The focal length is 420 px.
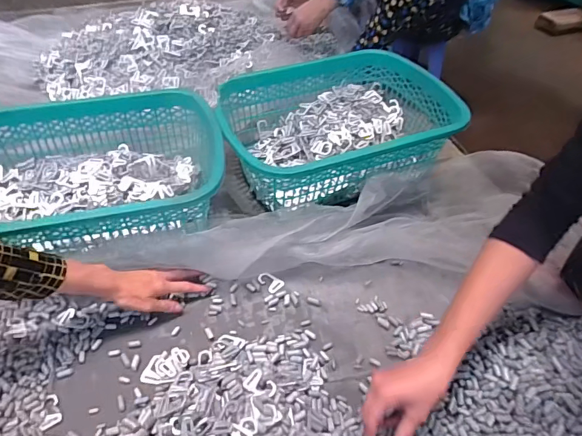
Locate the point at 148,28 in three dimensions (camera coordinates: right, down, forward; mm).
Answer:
(-396, -524, 1132)

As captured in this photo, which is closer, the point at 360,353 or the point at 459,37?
the point at 360,353

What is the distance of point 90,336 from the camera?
2.017ft

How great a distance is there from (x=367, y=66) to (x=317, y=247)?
50.3 centimetres

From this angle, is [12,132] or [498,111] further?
[498,111]

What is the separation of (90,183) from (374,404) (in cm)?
60.7

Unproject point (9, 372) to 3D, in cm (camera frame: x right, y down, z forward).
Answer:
(-38.9, 21.4, 55.4)

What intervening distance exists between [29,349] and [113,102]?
0.482 meters

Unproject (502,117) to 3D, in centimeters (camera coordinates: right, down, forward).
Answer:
(56.4, -26.8, 114.8)

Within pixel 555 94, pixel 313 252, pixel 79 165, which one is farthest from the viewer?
pixel 555 94

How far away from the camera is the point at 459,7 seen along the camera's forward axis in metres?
1.032

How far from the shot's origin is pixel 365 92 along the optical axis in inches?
38.53

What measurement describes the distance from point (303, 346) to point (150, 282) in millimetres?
250

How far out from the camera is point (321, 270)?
720mm

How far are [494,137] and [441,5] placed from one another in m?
0.395

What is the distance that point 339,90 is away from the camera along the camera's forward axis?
0.958 m

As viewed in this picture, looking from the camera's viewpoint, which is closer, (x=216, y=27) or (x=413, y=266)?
(x=413, y=266)

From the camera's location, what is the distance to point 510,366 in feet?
1.870

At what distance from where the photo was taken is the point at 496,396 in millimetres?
560

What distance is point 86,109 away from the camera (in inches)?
31.62

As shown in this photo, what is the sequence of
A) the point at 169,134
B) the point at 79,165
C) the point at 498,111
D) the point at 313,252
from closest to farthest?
the point at 313,252 → the point at 79,165 → the point at 169,134 → the point at 498,111

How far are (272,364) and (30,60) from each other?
46.22 inches

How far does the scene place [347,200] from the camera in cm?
82.1
